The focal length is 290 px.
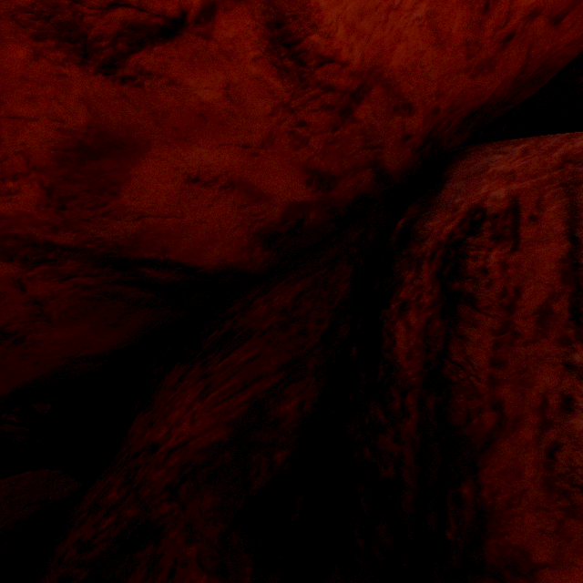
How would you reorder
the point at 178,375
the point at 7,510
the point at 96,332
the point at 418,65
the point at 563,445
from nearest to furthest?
the point at 563,445
the point at 418,65
the point at 178,375
the point at 96,332
the point at 7,510

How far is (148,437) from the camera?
2.41 meters

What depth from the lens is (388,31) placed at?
1.89m

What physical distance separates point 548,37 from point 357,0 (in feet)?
6.76

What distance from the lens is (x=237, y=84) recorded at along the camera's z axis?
1843 mm

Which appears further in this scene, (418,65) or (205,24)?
(418,65)

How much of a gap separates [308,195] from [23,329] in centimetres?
296

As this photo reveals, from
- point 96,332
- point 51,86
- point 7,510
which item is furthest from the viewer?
point 7,510

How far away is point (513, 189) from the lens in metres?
2.17

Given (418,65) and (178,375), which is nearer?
(418,65)

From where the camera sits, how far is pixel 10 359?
2.91 meters

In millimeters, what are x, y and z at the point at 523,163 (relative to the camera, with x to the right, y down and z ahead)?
(1901, -1050, 2391)

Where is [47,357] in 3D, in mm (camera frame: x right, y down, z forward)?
(-2545, 690, 3045)

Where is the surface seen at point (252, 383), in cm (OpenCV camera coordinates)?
(-30, 72, 226)

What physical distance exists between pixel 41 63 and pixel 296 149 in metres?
1.56

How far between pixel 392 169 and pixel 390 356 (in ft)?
6.46

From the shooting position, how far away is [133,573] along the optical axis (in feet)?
5.96

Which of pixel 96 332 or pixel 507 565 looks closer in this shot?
pixel 507 565

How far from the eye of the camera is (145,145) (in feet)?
6.43

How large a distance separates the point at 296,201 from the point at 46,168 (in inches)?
69.6

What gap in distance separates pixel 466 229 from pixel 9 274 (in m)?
3.38

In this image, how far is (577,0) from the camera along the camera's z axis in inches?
90.8

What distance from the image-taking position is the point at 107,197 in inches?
82.7
